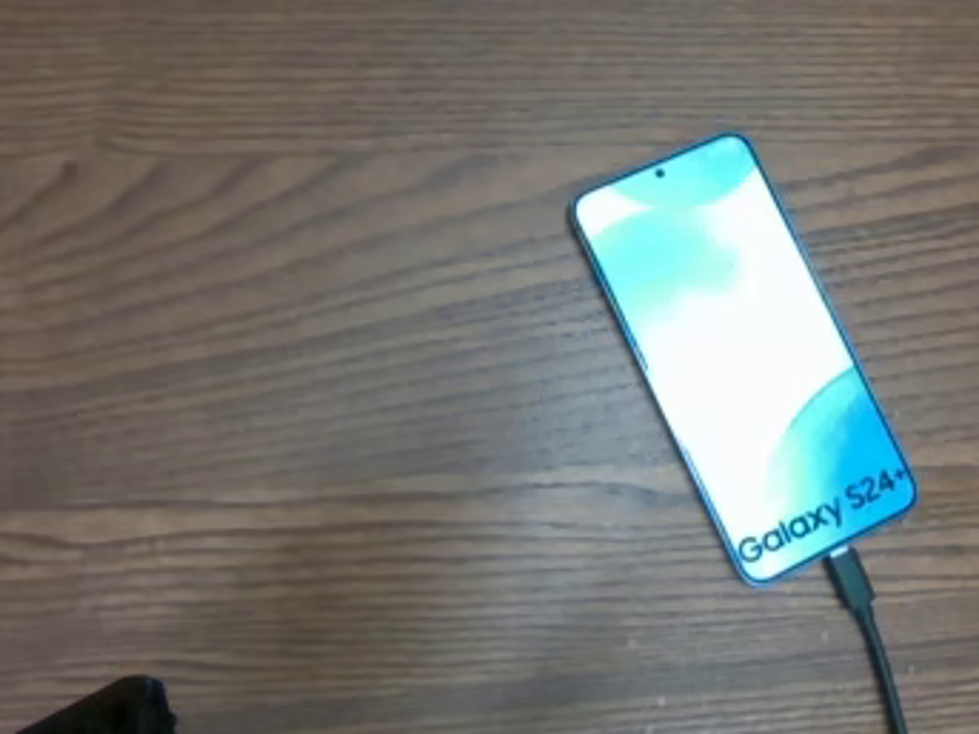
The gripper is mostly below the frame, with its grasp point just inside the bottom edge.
Is the phone at pixel (x=734, y=338) leftward or rightward of the gripper? -> Right.
